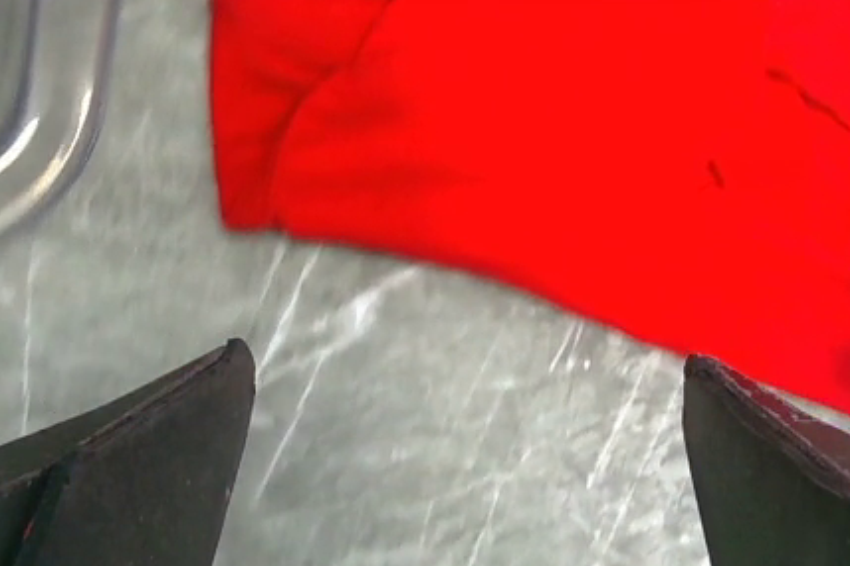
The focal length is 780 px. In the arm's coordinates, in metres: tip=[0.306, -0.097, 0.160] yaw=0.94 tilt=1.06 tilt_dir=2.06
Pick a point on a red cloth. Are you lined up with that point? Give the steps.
Red cloth: pixel (581, 78)
Going straight down, the gripper lands at: (219, 331)
Offset right in the image ≈ 0.152 m
Offset up in the image ≈ 0.110 m
Image right, in the arm's axes = (cos(yaw), sin(yaw)) = (cos(0.94), sin(0.94)) = (0.590, 0.808)
Image up, in the arm's axes = (-sin(yaw), cos(yaw)) = (-0.808, 0.590)
Move = offset right × image right + offset up × image up = 0.152 × (0.590, 0.808) + 0.110 × (-0.808, 0.590) = (0.001, 0.188) m
Target = tip + move = (0.306, -0.097) + (0.001, 0.188) = (0.307, 0.091) m
Distance to move = √(0.001² + 0.188²) = 0.188 m
Lined up (within 0.02 m)? 0.188 ≥ 0.02, so no
